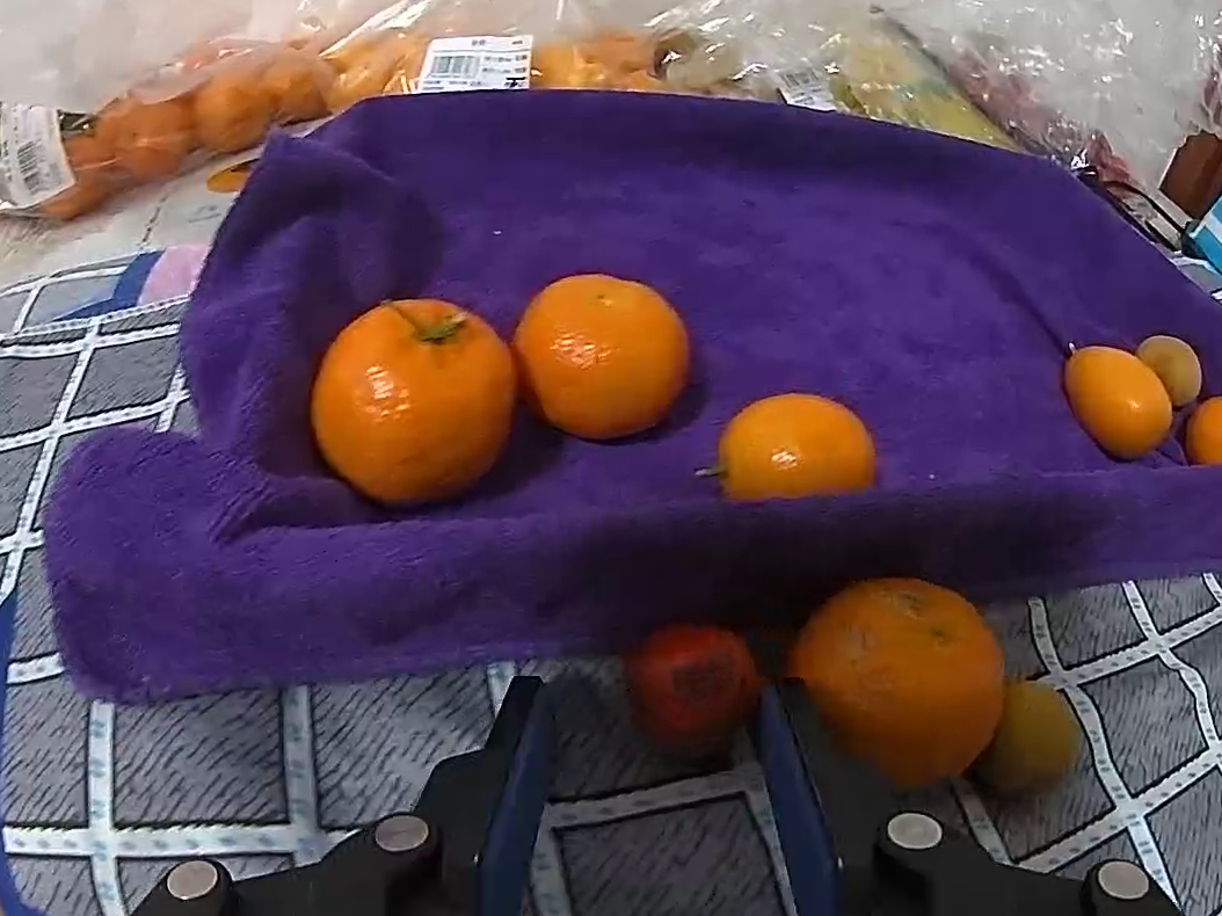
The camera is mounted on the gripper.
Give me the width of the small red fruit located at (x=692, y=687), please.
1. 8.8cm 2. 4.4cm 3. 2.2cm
3
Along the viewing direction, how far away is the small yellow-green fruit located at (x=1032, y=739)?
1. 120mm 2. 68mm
1
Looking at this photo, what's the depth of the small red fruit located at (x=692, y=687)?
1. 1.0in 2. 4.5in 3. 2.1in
2
